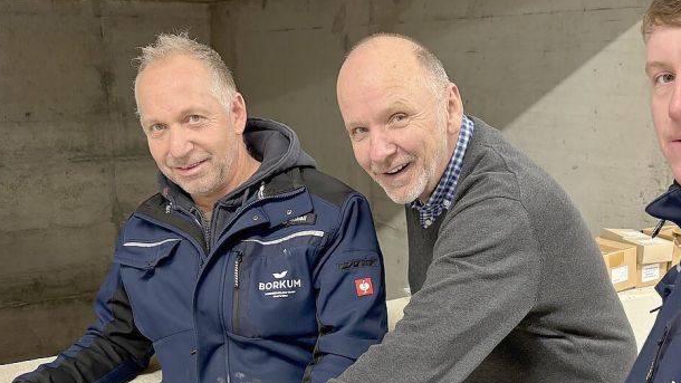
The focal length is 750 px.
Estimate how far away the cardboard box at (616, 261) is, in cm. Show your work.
Endpoints: (602, 237), (621, 291)
Physical size ≈ 19.8 cm
Size in pixels = √((621 − 602)² + (291 − 237)²) = 57 px
Distance = focal length × physical size / size in pixels = 750 × 19.8 / 57 = 260.5 cm
